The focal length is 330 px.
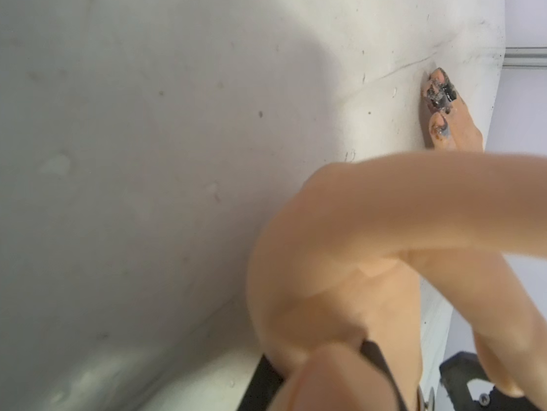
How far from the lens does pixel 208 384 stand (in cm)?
10.7

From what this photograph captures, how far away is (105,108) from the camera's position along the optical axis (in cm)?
6.5

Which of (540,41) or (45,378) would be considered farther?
(540,41)

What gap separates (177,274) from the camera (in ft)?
0.29

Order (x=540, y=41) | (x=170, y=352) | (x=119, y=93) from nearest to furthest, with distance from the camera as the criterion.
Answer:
(x=119, y=93), (x=170, y=352), (x=540, y=41)

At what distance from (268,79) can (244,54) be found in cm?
1.1

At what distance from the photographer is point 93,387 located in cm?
7.9

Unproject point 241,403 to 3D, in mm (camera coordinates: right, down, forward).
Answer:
(-6, 39, 77)

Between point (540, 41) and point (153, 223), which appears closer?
point (153, 223)

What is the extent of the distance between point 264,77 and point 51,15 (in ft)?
0.16

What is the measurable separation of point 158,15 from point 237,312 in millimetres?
80

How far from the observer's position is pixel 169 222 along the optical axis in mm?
82

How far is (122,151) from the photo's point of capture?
0.229ft

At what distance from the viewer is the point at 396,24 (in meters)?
0.15

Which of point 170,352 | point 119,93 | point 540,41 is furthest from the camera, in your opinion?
point 540,41

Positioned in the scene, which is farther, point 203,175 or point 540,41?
point 540,41

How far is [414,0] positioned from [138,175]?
0.569ft

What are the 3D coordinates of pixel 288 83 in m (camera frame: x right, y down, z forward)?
(0.005, -0.036, 0.102)

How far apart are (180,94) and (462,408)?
19.6 centimetres

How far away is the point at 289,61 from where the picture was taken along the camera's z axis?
0.10m

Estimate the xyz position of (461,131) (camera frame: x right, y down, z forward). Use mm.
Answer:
(138, -51, 221)

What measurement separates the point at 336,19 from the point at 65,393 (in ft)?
0.40

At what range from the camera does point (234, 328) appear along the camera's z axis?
0.361 ft
